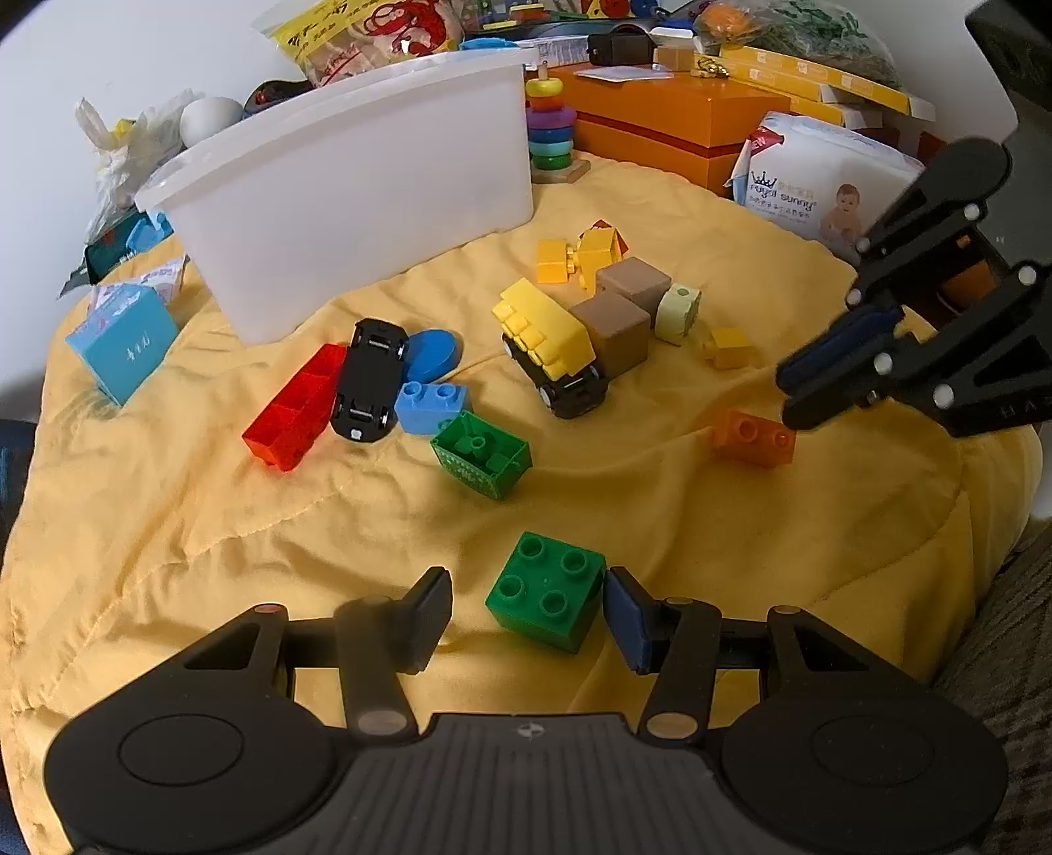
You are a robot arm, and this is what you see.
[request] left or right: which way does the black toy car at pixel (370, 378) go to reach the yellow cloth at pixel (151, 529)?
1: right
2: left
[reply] 2
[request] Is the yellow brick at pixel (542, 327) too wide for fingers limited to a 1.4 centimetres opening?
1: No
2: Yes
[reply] 2
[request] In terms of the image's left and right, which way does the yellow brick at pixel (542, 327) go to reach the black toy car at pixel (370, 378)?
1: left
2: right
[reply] 1
